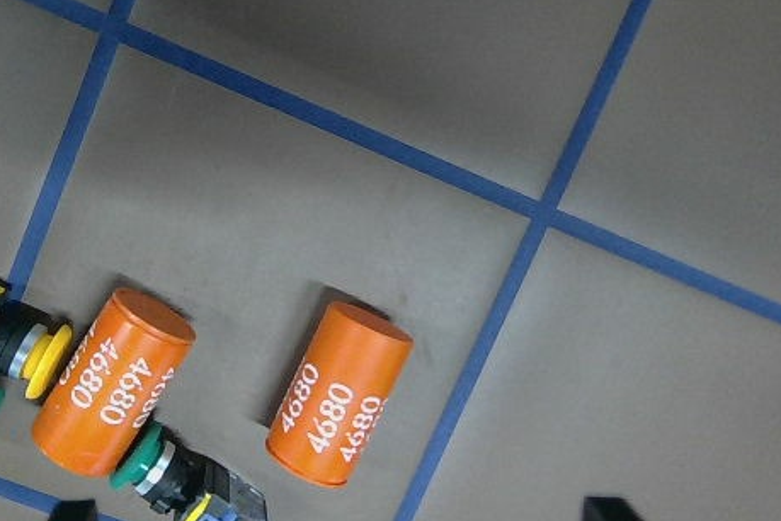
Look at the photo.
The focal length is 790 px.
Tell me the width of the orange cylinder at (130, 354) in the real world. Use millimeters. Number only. 44
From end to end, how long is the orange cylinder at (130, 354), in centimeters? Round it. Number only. 9
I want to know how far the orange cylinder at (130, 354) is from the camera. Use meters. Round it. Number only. 0.36
